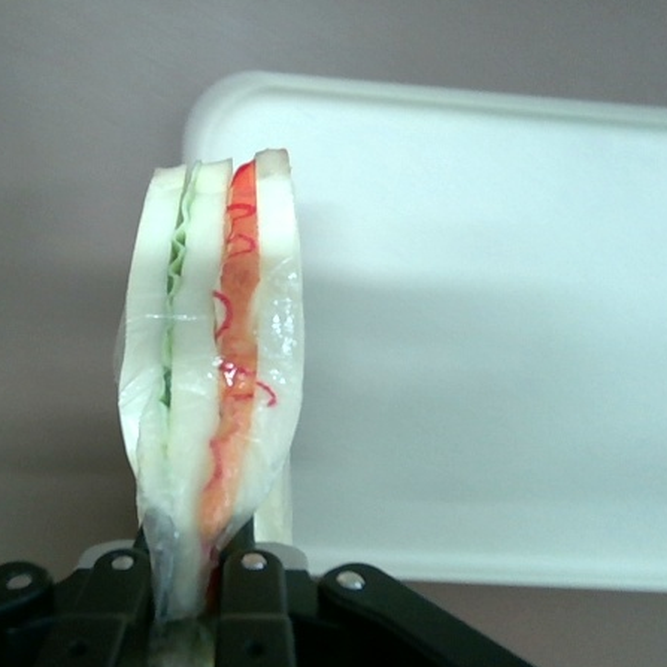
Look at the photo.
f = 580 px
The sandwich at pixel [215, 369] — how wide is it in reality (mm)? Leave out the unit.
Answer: 47
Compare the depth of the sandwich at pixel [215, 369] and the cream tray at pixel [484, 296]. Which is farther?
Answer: cream tray
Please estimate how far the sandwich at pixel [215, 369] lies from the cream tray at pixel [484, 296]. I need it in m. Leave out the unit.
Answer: 0.204
